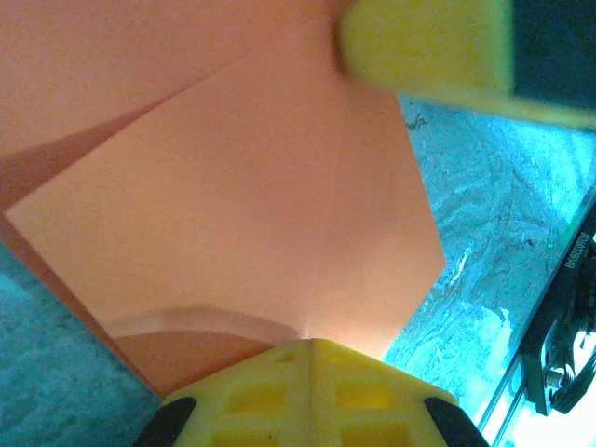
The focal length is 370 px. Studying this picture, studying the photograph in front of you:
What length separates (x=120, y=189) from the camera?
61mm

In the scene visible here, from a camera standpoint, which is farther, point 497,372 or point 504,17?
point 497,372

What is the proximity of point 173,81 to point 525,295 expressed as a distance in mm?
221

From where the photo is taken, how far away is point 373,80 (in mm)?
86

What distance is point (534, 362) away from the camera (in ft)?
0.708

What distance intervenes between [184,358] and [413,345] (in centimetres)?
9.0

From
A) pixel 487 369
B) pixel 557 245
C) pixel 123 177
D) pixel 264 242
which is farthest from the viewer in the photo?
pixel 557 245

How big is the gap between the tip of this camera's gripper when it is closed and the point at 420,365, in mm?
65

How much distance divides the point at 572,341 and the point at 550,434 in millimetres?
90

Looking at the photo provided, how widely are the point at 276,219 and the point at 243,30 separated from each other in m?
0.040

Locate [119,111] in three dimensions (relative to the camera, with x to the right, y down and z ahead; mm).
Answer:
(-31, -19, 61)

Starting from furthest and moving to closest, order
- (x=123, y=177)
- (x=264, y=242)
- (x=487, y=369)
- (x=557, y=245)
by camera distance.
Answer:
(x=557, y=245) > (x=487, y=369) > (x=264, y=242) > (x=123, y=177)

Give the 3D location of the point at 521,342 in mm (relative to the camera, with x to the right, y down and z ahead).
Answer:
(130, 70, 215)

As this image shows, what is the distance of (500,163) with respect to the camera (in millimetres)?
166

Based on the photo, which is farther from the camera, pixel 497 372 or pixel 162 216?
pixel 497 372

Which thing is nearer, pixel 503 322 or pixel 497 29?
pixel 497 29

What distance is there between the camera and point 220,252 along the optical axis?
2.95 inches

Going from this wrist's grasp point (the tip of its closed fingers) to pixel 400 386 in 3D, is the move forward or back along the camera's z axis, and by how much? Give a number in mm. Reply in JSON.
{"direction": "back", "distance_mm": 26}

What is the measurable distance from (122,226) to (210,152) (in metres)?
0.022

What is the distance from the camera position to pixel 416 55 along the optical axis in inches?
2.97

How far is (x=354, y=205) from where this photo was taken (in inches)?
3.97

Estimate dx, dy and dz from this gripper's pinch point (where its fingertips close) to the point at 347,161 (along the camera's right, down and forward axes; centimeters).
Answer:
(1.1, -5.2, 0.4)

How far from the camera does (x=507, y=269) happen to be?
0.609ft

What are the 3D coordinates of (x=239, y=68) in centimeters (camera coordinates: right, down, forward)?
(-1.3, -3.2, 7.4)

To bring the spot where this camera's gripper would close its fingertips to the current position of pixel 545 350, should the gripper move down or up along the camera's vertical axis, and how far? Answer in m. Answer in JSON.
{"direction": "down", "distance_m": 0.041}

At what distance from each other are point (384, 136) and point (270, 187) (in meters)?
0.043

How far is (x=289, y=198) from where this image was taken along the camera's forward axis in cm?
8.5
